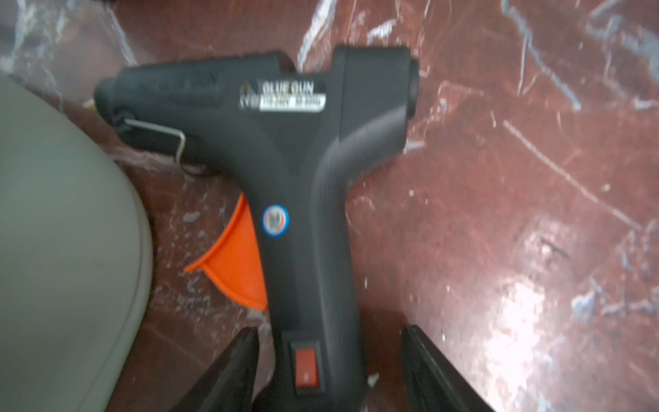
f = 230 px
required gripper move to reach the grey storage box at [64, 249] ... left: 0.088 meters, up: 0.041 meters and back: 0.000 meters
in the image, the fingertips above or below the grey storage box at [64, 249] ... below
